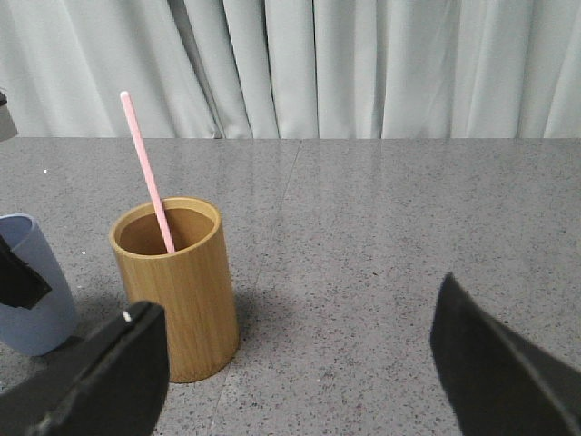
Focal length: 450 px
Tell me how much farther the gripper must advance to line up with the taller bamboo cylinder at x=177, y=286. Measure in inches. 7.0 in.
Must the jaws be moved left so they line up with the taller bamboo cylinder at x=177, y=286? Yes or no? Yes.
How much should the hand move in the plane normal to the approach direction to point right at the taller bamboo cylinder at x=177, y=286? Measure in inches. 3.2 in to the left; 3.6 in down.
